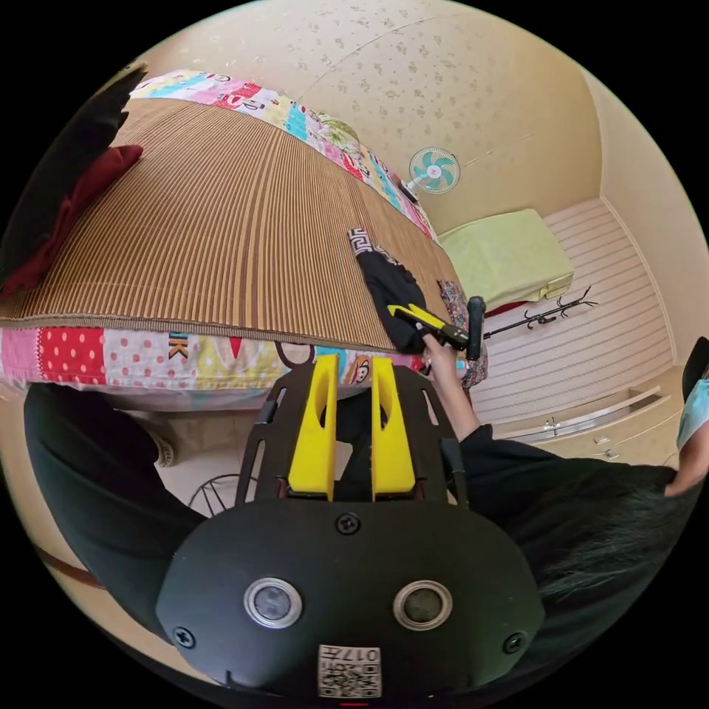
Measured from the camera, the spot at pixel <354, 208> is 57.4 cm away.
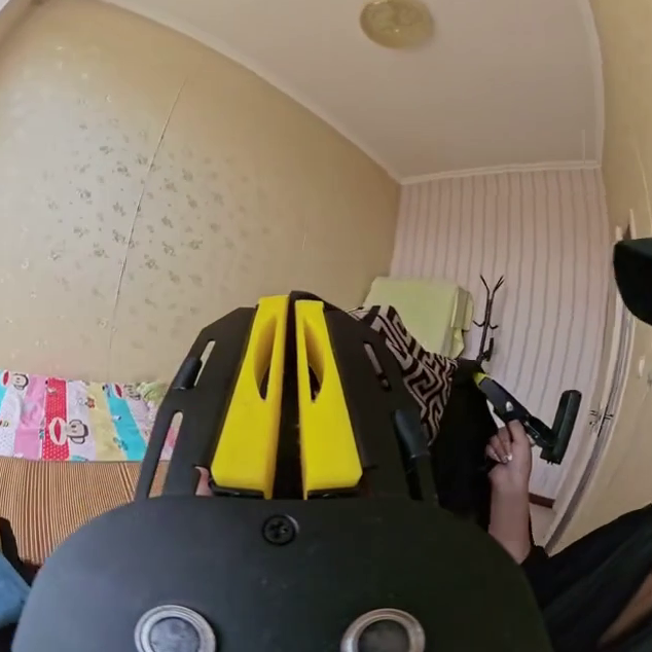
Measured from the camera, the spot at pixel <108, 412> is 115.4 cm away.
